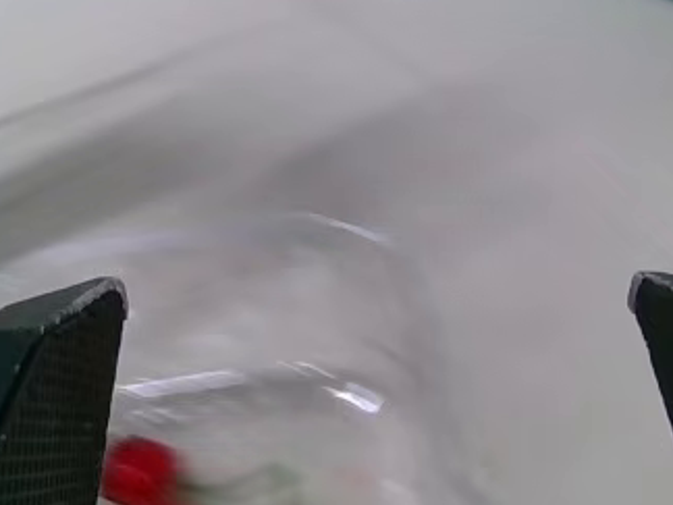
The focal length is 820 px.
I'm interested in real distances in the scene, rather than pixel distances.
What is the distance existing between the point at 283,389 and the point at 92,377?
22.8 cm

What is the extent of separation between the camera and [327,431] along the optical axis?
0.299 m

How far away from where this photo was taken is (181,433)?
0.997ft

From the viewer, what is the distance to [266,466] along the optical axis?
0.292 metres

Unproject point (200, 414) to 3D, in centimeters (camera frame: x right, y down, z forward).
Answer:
(-5.2, 6.2, 30.8)

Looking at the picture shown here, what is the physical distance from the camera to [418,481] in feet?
0.910

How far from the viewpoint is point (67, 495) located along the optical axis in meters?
0.078

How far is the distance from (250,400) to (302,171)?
131 mm

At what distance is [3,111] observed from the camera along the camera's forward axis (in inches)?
17.92

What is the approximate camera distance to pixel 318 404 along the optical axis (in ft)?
1.009

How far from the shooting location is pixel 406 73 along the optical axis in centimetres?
45.2

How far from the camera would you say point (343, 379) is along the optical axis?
312 millimetres

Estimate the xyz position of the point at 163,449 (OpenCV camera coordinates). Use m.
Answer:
(-0.059, 0.067, 0.273)

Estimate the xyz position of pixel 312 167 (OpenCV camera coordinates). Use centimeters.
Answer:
(-1.2, -4.2, 40.0)
